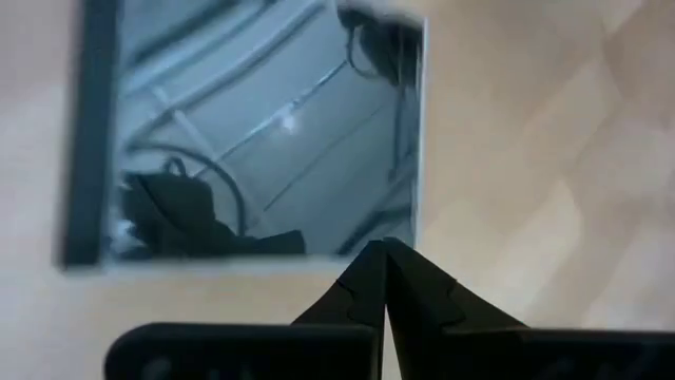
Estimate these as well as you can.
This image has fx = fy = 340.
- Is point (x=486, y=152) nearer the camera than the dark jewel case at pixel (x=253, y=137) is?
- Nope
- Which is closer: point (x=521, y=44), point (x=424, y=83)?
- Point (x=424, y=83)
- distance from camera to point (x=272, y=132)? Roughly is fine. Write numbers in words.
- Fifteen centimetres
